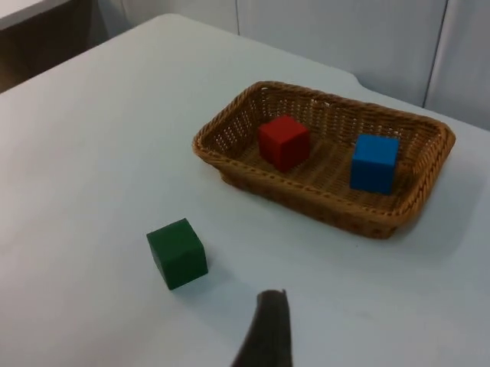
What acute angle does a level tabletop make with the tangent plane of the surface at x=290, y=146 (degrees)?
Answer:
88°.
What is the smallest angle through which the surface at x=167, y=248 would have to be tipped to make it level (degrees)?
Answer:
0°.
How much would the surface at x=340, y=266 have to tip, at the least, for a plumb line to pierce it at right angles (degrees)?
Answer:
0°.
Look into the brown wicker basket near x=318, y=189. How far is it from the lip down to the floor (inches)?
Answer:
2 inches.
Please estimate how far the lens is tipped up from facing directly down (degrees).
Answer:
47°.
